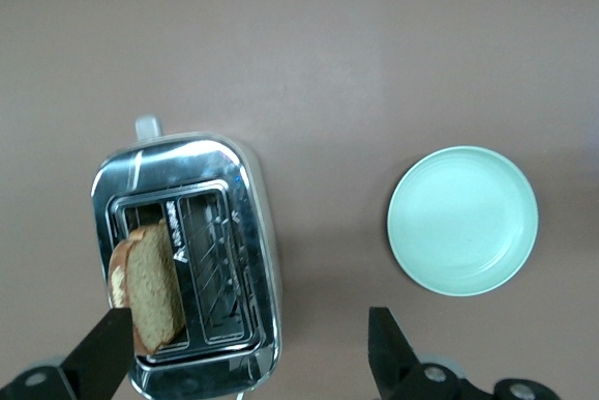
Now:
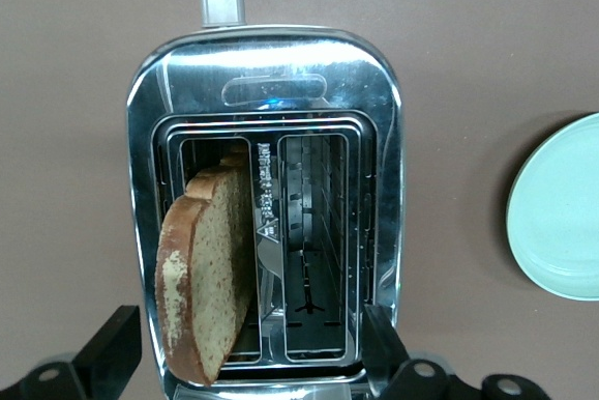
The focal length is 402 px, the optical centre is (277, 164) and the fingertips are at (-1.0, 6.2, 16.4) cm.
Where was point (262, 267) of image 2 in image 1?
[180, 281]
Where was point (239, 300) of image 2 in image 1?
[175, 309]
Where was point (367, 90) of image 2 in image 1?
[221, 165]
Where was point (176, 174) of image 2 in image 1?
[122, 229]
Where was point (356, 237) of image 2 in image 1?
[233, 251]
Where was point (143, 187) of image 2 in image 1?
[103, 238]
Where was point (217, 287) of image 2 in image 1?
[151, 293]
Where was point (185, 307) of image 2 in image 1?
[125, 297]
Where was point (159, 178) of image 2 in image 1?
[113, 233]
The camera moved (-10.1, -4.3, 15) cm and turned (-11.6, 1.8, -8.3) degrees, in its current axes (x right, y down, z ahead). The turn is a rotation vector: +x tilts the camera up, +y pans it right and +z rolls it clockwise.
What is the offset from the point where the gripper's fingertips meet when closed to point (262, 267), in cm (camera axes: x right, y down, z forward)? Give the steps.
Same point in image 1: (180, 281)
Lens distortion: small
Without the rotation = (180, 281) rotated by (11.6, -1.8, 8.3) degrees = (160, 182)
Parallax in x = 160 - 262 = -102 px
Pixels from centre = 160 - 277 = -117 px
Depth = (focal length · move right - pixels from centre · move ahead) / parallax = (402 · (-10.1) - (-117) · 15) / (-102) = (-4060.2 - (-1755)) / (-102) = -2305.2 / (-102) = 22.6 cm
Right of the camera = (x - centre x) · depth / focal length = (262 - 277) · 22.6 / 402 = -0.8 cm
Down from the camera = (y - centre y) · depth / focal length = (267 - 164) · 22.6 / 402 = 5.8 cm
From the fingertips = (right, down, depth) - fingertips = (-0.8, 5.8, 22.6) - (-1.0, 6.2, 16.4) = (0.2, -0.4, 6.2) cm
Is that point where the fingertips would close? no
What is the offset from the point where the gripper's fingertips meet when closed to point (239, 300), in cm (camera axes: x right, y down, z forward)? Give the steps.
Same point in image 1: (175, 309)
Lens distortion: small
Without the rotation = (175, 309) rotated by (11.6, -1.8, 8.3) degrees = (153, 207)
Parallax in y = 207 - 300 = -93 px
Pixels from centre = 207 - 164 = 43 px
Depth = (focal length · move down - pixels from centre · move ahead) / parallax = (402 · (-4.3) - 43 · 15) / (-93) = (-1728.6 - 645) / (-93) = -2373.6 / (-93) = 25.5 cm
Right of the camera = (x - centre x) · depth / focal length = (239 - 277) · 25.5 / 402 = -2.4 cm
Down from the camera = (y - centre y) · depth / focal length = (300 - 164) · 25.5 / 402 = 8.6 cm
From the fingertips = (right, down, depth) - fingertips = (-2.4, 8.6, 25.5) - (-1.0, 6.2, 16.4) = (-1.4, 2.4, 9.1) cm
Is that point where the fingertips would close? no
